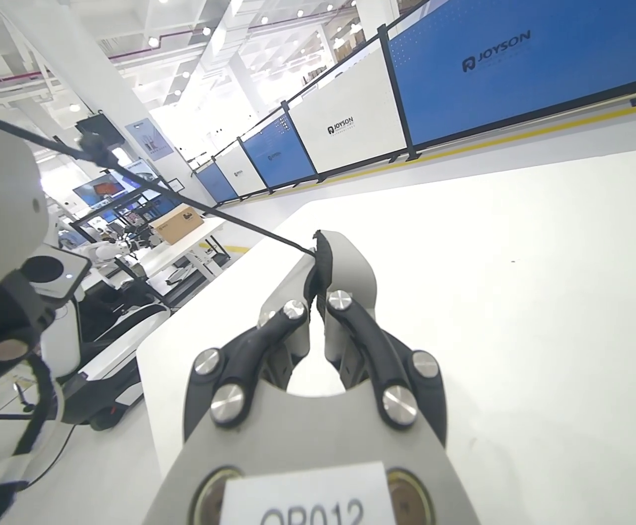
(1) is the camera less than 0.6 m away from the white counter at (496, 248)
Solution: yes
(2) Farther one, the spot at pixel (198, 147) or the spot at pixel (95, 488)?
Solution: the spot at pixel (198, 147)
(3) Is the spot at pixel (191, 239) less than 3 m away from where the picture was taken?
Solution: yes
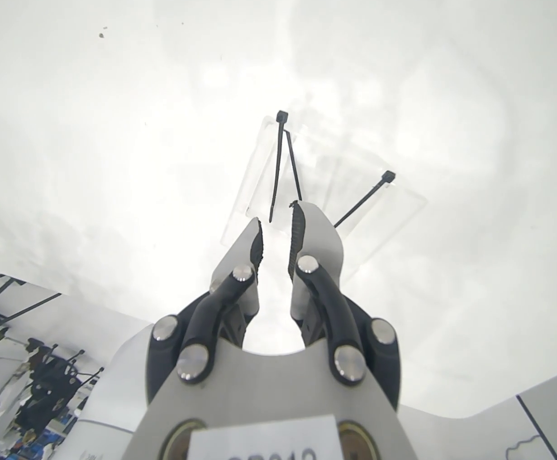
(4) is the camera less than 0.09 m away from the spot at pixel (479, 208)
Solution: no
(5) Farther one, the spot at pixel (438, 352) or the spot at pixel (69, 280)?
Solution: the spot at pixel (69, 280)
(6) Is the spot at pixel (114, 7) less than 0.07 m away from where the picture was taken?
Solution: no
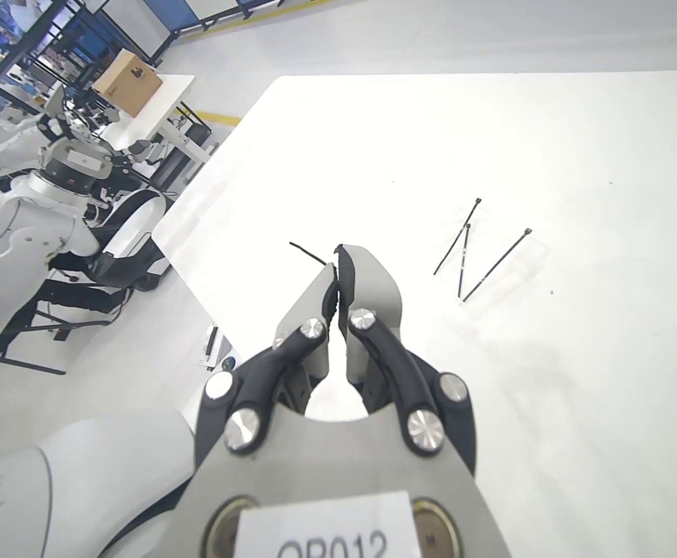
(7) is the camera less than 0.3 m away from the white worktop at (422, 131)
Solution: no
(8) Farther one, the spot at pixel (125, 58) or the spot at pixel (163, 490)?
Solution: the spot at pixel (125, 58)
(9) Is the spot at pixel (242, 275) less than 0.6 m away from where the picture was taken?
Solution: yes
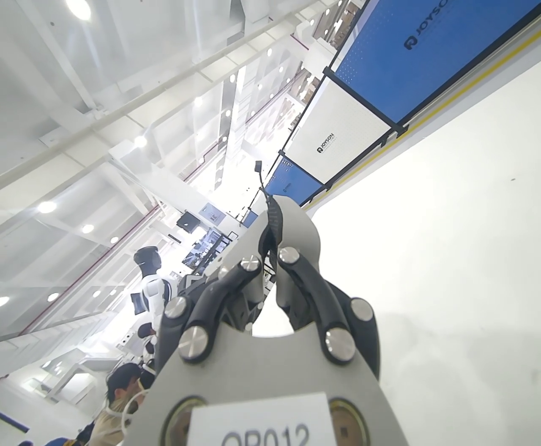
(10) is the camera less than 3.6 m away from the spot at pixel (190, 240)
Solution: no
(11) Farther one, the spot at pixel (474, 307) or the spot at pixel (182, 86)?
Solution: the spot at pixel (182, 86)
(12) Is the spot at pixel (493, 198) less than 0.09 m away from where the picture was taken?
Solution: no
